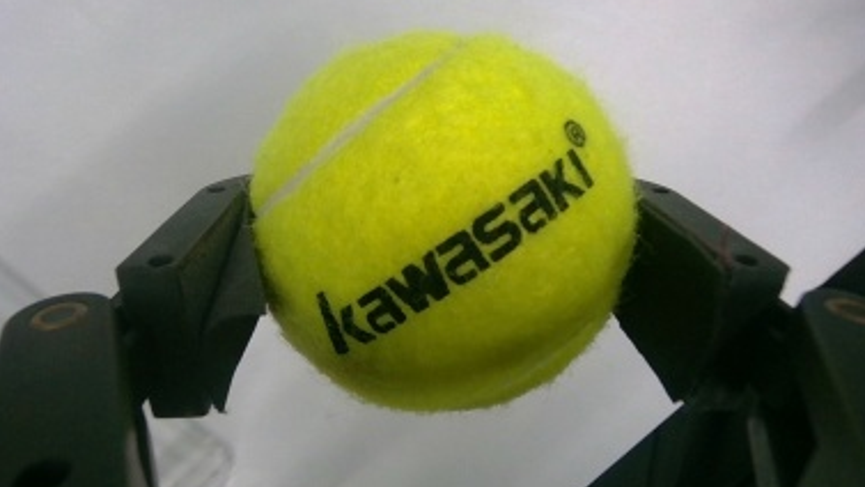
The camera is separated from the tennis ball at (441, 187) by 7.4 centimetres.
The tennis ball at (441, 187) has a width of 6.8 centimetres.
